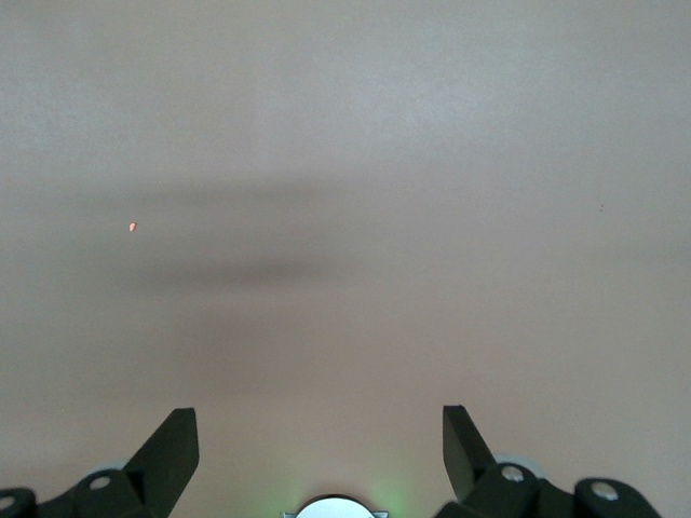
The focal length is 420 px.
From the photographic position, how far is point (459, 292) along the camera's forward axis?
0.61m

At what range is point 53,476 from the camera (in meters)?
0.70

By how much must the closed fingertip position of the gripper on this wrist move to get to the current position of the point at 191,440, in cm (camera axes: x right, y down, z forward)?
(-4.4, 0.4, -1.7)

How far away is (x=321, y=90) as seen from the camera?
52.9 centimetres

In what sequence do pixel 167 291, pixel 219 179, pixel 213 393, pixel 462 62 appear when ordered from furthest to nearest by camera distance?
pixel 213 393
pixel 167 291
pixel 219 179
pixel 462 62

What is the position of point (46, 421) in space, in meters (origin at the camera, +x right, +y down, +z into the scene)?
(-0.485, 0.259, 0.666)

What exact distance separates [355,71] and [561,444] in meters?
0.66

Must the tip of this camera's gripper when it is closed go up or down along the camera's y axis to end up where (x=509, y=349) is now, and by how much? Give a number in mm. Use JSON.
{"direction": "down", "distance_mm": 75}

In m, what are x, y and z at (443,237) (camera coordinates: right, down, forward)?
(0.133, -0.032, 0.584)

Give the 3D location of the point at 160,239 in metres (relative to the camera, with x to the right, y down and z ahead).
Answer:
(-0.263, -0.030, 0.583)

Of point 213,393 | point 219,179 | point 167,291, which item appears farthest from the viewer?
point 213,393

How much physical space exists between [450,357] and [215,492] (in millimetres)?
461

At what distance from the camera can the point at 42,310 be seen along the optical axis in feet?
2.01

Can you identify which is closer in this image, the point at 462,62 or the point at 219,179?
the point at 462,62

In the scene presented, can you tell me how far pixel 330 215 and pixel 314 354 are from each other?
0.704 ft

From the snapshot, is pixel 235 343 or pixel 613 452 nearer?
pixel 235 343

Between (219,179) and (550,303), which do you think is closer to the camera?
(219,179)

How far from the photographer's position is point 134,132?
0.54 m

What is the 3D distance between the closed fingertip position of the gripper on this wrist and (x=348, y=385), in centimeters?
50.3

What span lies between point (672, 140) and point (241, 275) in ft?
2.00

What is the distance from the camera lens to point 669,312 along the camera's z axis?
615 mm

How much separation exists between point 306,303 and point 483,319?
26.3 cm

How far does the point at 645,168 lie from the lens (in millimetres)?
557

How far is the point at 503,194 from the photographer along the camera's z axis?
1.861 feet

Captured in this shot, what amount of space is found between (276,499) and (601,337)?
0.59 metres

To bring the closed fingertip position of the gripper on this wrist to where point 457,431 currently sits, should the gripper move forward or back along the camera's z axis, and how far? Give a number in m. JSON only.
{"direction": "back", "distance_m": 0.035}

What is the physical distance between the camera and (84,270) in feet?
1.95
